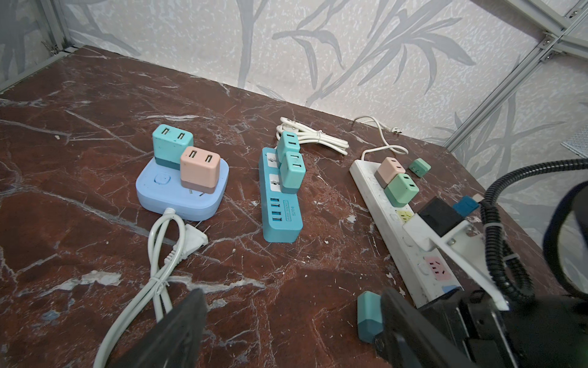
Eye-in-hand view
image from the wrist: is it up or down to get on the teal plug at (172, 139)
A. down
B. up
B
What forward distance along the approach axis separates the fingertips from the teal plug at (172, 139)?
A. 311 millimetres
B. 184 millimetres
B
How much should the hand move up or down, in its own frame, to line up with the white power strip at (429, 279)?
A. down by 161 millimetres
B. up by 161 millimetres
A
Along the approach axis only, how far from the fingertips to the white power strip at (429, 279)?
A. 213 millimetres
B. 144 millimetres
B
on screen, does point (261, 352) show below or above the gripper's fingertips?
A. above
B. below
B
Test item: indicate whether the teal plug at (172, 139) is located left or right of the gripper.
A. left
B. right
A
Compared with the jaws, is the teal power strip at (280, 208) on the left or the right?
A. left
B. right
A
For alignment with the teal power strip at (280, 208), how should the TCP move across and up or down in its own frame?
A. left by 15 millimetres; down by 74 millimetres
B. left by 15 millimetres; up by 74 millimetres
A
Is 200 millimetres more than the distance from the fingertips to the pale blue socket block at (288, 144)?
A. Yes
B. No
B
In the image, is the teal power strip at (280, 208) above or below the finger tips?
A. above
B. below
A
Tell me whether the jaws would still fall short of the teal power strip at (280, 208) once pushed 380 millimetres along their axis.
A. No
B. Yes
A
